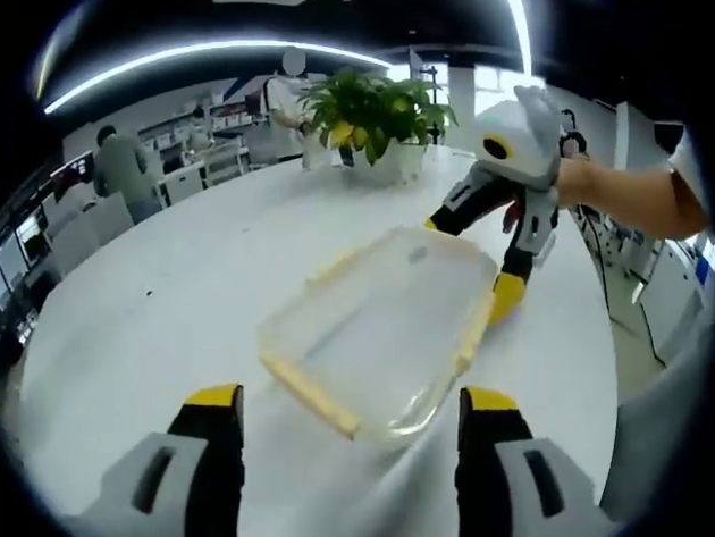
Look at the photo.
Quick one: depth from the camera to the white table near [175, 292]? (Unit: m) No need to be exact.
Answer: 0.27 meters from the camera.
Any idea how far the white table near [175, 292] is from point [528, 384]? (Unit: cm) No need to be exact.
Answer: My estimate is 43 centimeters.
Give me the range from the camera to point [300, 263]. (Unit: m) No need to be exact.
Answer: I'd estimate 0.31 meters.
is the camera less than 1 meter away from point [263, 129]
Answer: No
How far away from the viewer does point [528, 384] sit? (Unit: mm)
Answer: 149 millimeters or so.
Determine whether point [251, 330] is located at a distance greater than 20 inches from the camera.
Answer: No
